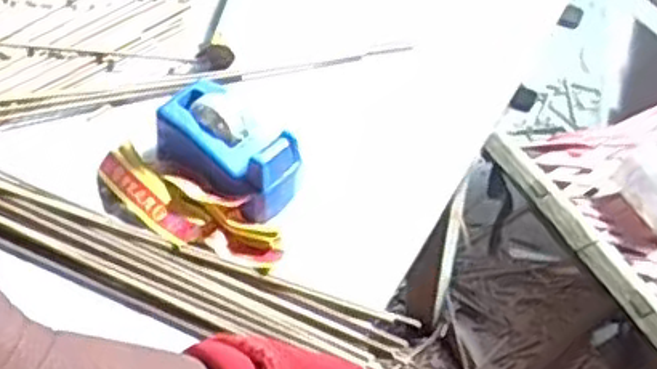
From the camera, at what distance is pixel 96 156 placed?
2.063 ft

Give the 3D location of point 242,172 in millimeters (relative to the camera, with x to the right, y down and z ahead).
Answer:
(-57, -8, 582)

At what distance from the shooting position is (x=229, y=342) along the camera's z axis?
279 millimetres

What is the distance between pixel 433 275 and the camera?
0.992 m

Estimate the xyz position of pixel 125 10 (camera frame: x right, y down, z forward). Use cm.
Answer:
(-17.1, -14.6, 74.0)

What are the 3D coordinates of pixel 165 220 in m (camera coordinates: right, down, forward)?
(-0.107, 0.023, 0.579)

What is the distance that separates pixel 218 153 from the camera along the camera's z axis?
58.7 cm

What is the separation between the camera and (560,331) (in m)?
1.067

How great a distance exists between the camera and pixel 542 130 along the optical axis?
1322mm

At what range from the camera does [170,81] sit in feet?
2.272

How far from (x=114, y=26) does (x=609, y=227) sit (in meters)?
0.447

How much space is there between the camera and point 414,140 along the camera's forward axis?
73.3 cm

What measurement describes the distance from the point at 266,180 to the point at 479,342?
565 millimetres

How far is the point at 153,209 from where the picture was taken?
1.912 feet
